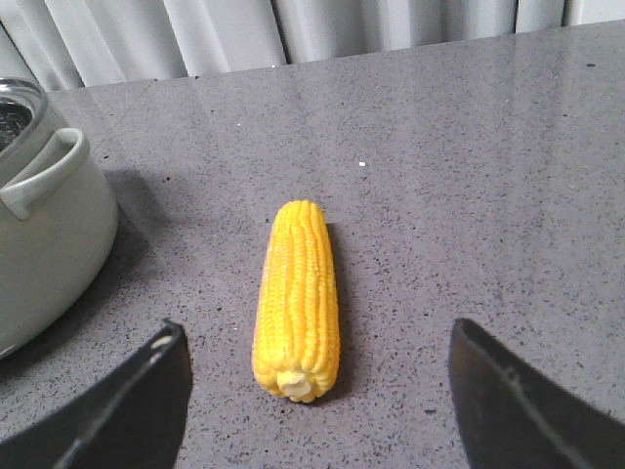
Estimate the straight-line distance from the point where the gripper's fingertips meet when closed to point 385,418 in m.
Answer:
0.175

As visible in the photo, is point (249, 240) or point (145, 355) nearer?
point (145, 355)

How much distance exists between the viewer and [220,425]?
0.940ft

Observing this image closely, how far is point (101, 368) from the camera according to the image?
0.335 meters

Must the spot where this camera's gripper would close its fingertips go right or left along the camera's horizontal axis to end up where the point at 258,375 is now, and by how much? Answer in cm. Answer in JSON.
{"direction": "left", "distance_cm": 3.3}

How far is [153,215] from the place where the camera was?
46.3 centimetres

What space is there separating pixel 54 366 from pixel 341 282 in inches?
8.43

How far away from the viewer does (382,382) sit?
28.6 centimetres

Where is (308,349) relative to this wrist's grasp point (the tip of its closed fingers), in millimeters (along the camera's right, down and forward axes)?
(-5, 37, 145)

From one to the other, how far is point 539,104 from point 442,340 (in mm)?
292

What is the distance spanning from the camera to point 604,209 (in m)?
0.353

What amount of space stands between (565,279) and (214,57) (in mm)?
563

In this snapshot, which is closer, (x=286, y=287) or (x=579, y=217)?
(x=286, y=287)

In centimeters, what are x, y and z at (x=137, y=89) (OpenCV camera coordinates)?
(-26.5, -19.9, 71.1)

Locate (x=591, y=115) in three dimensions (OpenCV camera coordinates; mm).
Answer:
(251, -99, 441)

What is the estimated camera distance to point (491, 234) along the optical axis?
0.357 metres

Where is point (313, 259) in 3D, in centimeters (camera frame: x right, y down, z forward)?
(-0.2, 2.3, 31.3)

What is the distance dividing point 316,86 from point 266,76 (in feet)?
0.297

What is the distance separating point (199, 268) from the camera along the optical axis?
1.292ft

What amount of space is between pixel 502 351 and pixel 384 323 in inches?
8.87

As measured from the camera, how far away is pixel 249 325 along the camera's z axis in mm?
338

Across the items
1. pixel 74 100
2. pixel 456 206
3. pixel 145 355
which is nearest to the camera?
pixel 145 355

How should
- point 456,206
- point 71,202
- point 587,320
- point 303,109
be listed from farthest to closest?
point 303,109
point 456,206
point 71,202
point 587,320

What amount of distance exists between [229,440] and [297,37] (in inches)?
21.42

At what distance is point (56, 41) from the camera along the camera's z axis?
2.398ft

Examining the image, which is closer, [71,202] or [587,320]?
[587,320]

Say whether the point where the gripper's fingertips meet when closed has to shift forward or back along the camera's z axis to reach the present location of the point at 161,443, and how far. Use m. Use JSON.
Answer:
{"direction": "back", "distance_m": 0.019}
